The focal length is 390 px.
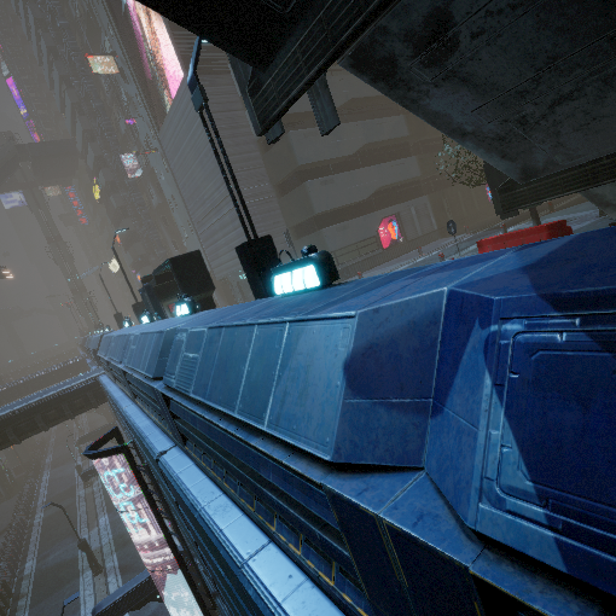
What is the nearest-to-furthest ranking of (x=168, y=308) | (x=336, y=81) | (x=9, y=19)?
(x=168, y=308) → (x=336, y=81) → (x=9, y=19)

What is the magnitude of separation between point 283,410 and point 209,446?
2484 millimetres

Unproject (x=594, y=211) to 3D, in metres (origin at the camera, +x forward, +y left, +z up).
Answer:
(15.57, -12.02, 4.00)

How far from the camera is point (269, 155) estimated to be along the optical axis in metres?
25.9

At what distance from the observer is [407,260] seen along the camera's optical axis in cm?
2313

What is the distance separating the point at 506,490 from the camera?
1.35m

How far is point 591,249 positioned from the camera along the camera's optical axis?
1821mm

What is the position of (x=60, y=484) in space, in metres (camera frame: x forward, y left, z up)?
(43.81, 27.07, -19.57)

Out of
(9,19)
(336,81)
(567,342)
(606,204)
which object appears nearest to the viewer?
(567,342)

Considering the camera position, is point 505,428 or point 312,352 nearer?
point 505,428

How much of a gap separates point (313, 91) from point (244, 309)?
464 centimetres

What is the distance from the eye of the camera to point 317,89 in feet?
24.2

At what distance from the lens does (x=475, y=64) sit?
642 centimetres

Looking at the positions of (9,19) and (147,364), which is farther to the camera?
(9,19)

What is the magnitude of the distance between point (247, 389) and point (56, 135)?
3309 inches

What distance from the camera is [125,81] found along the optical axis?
38.4 m

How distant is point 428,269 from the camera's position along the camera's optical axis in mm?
3057

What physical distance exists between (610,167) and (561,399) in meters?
9.55

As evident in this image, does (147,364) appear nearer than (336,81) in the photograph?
Yes

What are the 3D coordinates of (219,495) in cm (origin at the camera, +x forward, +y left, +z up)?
(521, 118, -253)

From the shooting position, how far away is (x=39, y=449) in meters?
60.6

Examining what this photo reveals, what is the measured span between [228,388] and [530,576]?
3118mm

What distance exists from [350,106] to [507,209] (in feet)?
68.8
